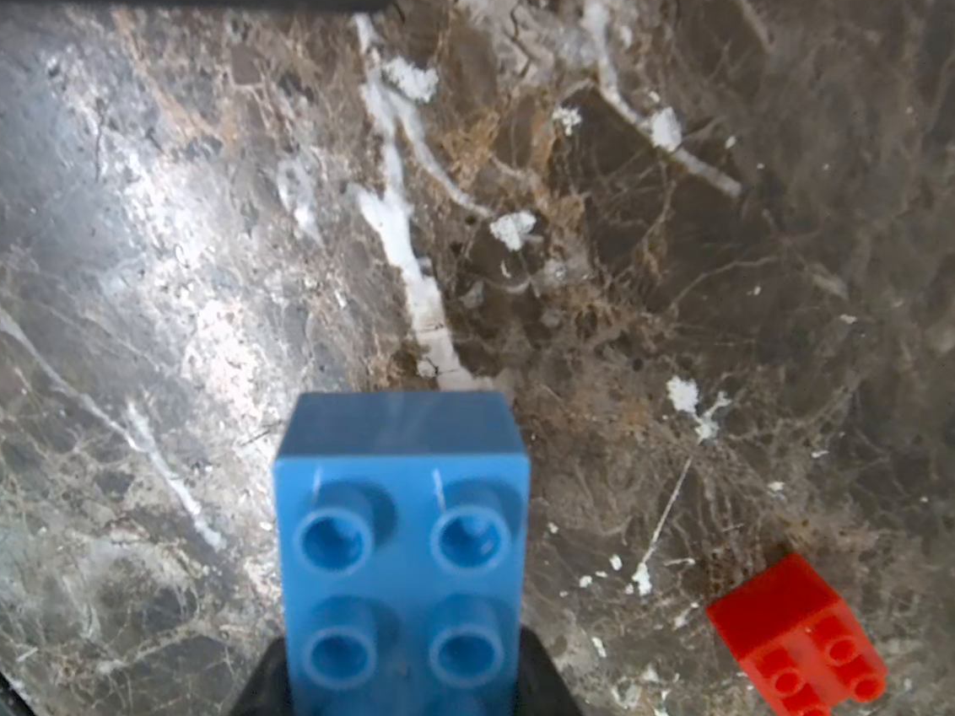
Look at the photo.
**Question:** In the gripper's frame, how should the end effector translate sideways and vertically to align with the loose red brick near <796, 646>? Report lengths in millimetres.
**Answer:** Right: 107mm / down: 51mm

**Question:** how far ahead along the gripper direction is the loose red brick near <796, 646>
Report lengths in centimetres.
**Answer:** 4.3cm

